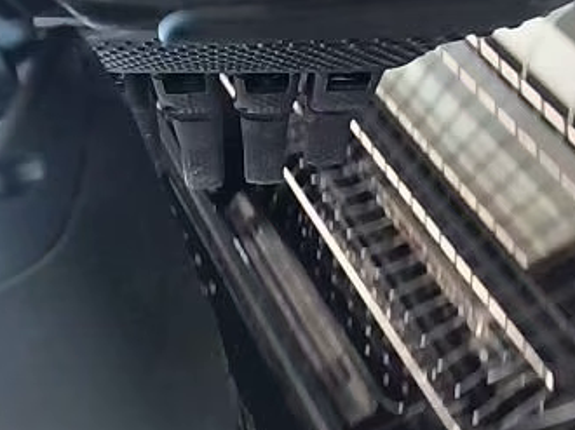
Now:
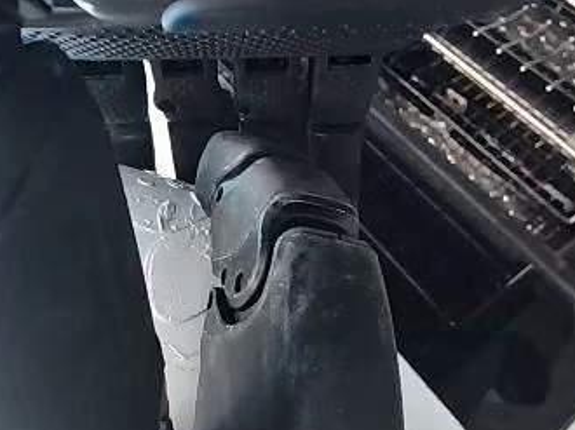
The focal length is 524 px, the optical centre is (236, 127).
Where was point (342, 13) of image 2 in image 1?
on the gripper
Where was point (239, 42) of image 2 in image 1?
on the gripper
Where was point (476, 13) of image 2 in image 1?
on the gripper
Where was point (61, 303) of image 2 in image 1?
on the gripper
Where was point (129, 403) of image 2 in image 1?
on the gripper
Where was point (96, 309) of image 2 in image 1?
on the gripper
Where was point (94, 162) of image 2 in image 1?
on the gripper
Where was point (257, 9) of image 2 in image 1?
on the gripper
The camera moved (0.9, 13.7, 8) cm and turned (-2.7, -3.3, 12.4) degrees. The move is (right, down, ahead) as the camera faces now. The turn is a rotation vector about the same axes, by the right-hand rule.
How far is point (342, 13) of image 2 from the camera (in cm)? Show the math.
Match in image 1: it moves with the camera, so can't triangulate
Estimated depth ≈ 6.2 cm
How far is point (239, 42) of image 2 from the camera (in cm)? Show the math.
Match in image 1: it moves with the camera, so can't triangulate
Estimated depth ≈ 7.8 cm
